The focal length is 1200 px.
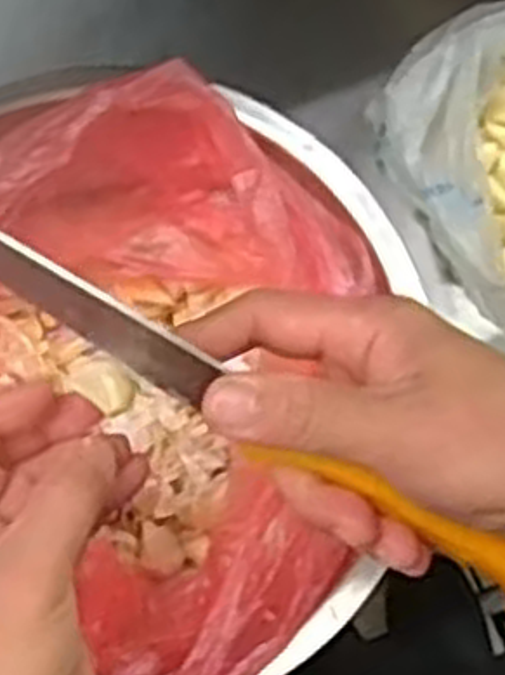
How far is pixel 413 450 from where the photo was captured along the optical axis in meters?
0.353

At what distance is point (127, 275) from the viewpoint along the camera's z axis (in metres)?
0.583

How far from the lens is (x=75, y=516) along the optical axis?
15.48 inches

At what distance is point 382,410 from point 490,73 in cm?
27.6

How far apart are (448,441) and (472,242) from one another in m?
0.210

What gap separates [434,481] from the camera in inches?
13.97

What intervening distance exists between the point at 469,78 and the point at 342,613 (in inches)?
9.79

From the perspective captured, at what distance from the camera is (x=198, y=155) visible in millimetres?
543

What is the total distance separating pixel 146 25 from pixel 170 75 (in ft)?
0.601

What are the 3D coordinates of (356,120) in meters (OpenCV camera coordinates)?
(0.057, -0.118, 0.648)

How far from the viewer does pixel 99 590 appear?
508 mm

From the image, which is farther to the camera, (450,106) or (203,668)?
(450,106)

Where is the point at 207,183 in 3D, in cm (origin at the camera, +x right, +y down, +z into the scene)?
(-2.1, -7.1, 55.1)

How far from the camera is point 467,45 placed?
0.560 m

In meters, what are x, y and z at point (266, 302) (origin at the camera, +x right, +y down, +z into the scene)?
(0.005, -0.011, 0.392)

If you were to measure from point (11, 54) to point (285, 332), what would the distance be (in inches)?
13.33

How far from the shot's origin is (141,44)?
658 mm

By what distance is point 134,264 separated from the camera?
0.577 metres

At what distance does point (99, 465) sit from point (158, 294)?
19.5cm

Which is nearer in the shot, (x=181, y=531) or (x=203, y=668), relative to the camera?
(x=203, y=668)
